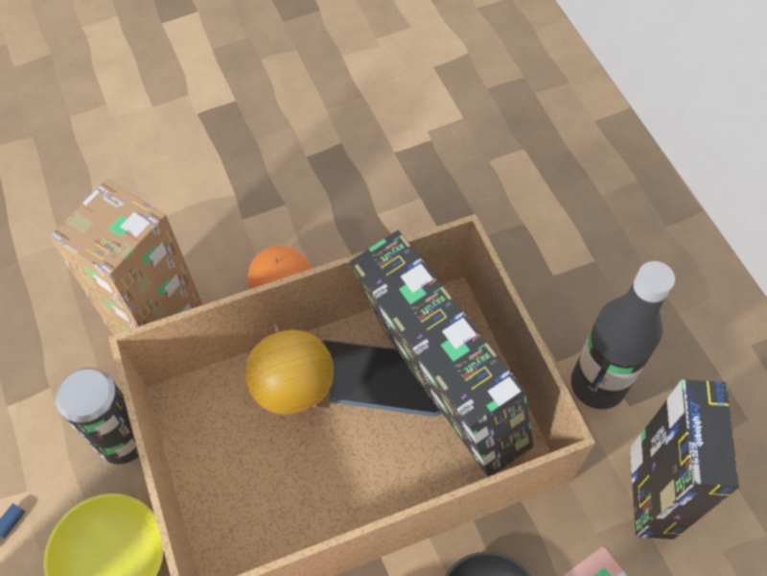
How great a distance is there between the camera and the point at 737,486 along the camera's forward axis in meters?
0.69

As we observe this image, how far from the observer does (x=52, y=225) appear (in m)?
1.03

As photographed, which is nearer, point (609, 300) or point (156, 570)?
point (156, 570)

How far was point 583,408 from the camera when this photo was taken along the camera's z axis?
3.019 feet

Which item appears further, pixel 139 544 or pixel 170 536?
pixel 139 544

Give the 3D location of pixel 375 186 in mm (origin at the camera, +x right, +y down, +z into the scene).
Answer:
(-10, -122, 1057)

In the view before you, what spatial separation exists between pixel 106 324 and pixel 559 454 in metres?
0.49

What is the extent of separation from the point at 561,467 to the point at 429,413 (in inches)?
6.16

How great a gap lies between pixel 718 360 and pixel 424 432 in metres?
0.33

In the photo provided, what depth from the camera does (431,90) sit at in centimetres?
112.7

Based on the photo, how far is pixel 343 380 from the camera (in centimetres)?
92.5

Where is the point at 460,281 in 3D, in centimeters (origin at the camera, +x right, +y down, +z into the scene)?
(8.7, -0.7, 99.0)

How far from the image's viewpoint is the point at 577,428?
2.596 feet

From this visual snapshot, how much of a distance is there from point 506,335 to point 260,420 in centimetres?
27.1

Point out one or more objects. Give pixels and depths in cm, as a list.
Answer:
- can [98, 414]: 78.2 cm
- bottle [622, 339]: 78.9 cm

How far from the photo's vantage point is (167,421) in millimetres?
914

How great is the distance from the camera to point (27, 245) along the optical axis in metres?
1.02

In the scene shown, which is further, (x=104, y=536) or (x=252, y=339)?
(x=252, y=339)
